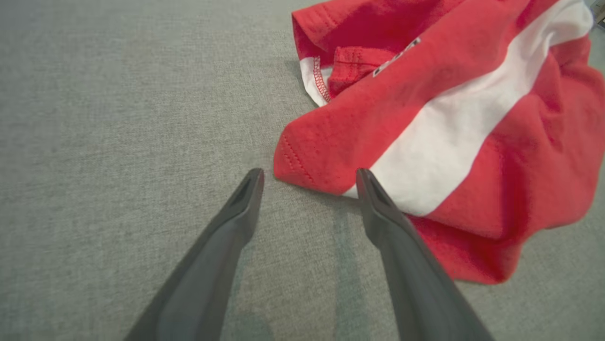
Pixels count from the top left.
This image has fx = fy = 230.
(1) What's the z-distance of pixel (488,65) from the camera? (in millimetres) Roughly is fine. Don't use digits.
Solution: One hundred sixteen millimetres
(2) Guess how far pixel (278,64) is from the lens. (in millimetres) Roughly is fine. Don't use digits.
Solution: One hundred eighty-three millimetres
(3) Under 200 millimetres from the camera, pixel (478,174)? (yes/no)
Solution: Yes
